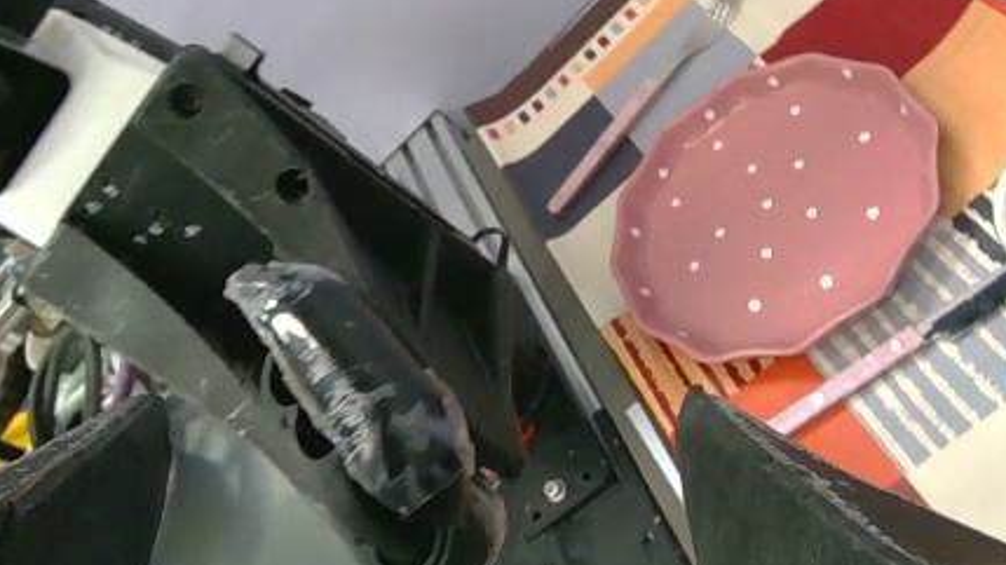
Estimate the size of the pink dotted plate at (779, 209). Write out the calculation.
Actual size ≈ 19.1 cm
Edge pixels: (639, 320), (915, 102)
Size in the image = √((915 − 639)² + (320 − 102)²) = 352 px
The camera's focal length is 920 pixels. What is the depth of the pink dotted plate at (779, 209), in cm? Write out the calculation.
Depth = focal length × actual size ÷ size in the image = 920 × 19.1 ÷ 352 = 49.9 cm
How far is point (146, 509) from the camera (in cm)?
13.6
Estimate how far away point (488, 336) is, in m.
0.227
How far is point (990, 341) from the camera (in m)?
0.429
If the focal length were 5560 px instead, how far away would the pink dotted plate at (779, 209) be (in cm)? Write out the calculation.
Depth = focal length × actual size ÷ size in the image = 5560 × 19.1 ÷ 352 = 301.7 cm
